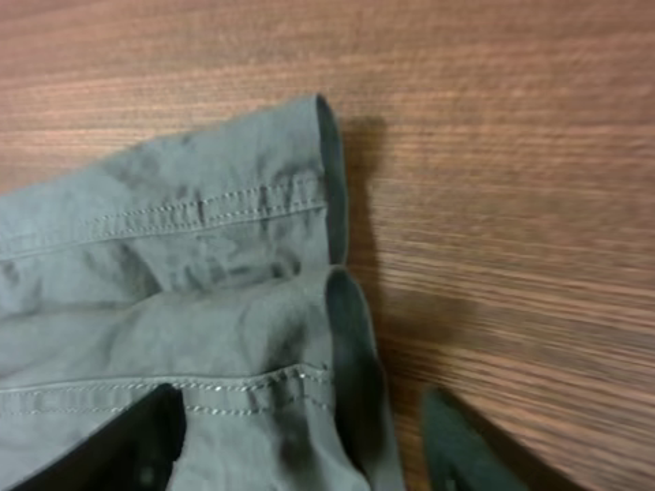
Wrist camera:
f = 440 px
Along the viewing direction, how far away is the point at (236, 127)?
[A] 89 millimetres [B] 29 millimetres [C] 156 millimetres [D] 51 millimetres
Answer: [C] 156 millimetres
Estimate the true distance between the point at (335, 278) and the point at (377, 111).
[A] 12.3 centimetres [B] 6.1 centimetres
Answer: [B] 6.1 centimetres
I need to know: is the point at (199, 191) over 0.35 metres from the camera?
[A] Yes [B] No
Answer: [B] No
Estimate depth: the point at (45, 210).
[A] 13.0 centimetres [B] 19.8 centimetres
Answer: [B] 19.8 centimetres
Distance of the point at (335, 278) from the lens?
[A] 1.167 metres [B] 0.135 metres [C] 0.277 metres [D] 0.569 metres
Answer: [B] 0.135 metres
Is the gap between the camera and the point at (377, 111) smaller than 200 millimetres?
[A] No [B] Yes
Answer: [B] Yes
